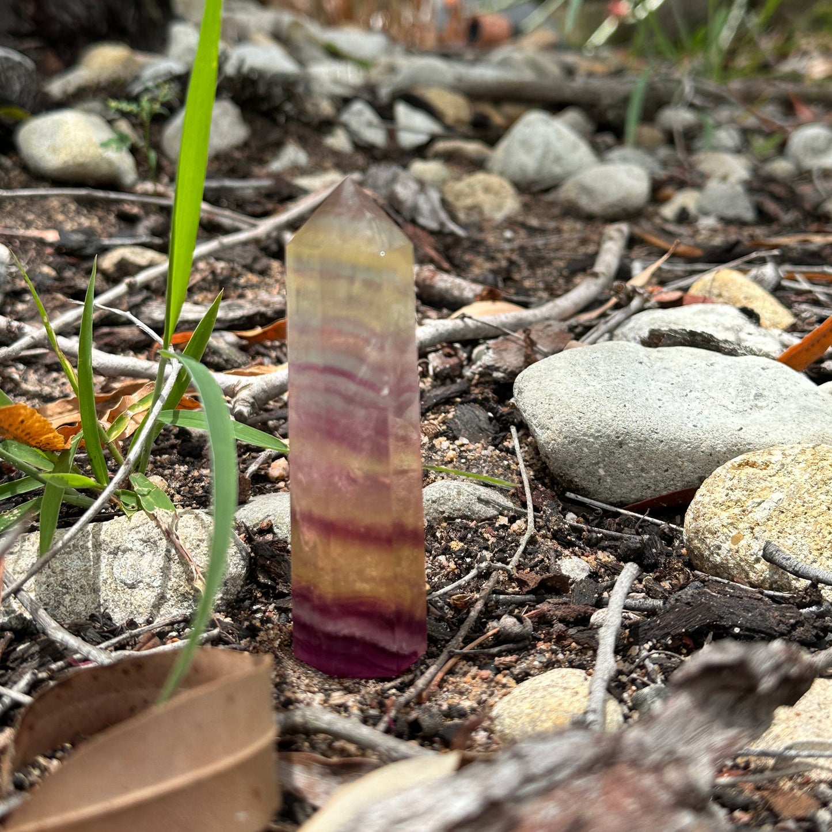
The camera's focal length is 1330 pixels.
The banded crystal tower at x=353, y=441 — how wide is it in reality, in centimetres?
1.9 centimetres
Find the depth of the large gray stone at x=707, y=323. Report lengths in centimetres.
29.6 centimetres
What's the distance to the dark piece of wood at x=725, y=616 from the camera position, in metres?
0.210 metres
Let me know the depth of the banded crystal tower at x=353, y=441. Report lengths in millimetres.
190 millimetres
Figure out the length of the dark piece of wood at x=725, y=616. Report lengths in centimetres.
2.7 centimetres
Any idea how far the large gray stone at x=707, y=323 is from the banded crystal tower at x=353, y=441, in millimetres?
132 millimetres
